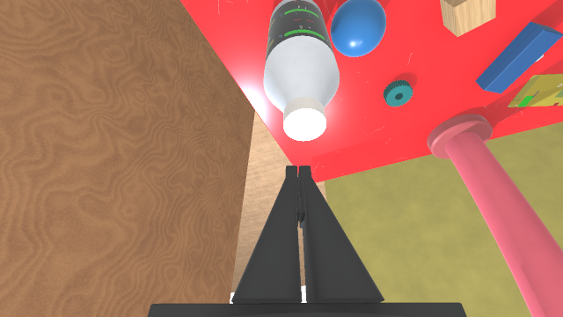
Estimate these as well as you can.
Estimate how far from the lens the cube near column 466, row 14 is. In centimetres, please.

Depth: 23.5 centimetres.

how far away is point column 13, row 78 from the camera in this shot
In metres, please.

Roughly 0.246 metres.

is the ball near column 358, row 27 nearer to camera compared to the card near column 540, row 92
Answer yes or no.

yes

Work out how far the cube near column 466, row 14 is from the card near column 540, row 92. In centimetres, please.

Around 22.2 centimetres.

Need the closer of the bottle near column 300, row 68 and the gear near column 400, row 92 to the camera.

The bottle sits closer.

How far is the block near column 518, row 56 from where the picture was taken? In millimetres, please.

It's roughly 276 millimetres from the lens.

